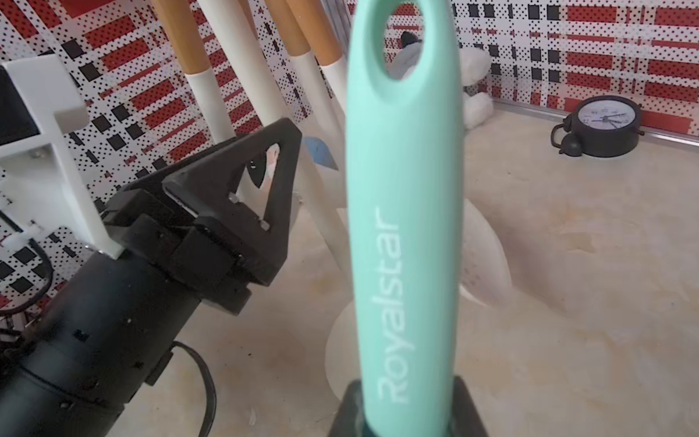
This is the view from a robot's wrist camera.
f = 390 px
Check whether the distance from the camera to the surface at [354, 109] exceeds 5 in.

No

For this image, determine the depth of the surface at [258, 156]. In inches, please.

Around 8.8 in.

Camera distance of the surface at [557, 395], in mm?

Looks like 334 mm.

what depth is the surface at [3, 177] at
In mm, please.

The surface at [3, 177] sits about 192 mm away.

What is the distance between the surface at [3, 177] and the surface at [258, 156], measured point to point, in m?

That's roughly 0.106 m.

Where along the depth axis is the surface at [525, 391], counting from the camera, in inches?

The depth is 13.7 in.

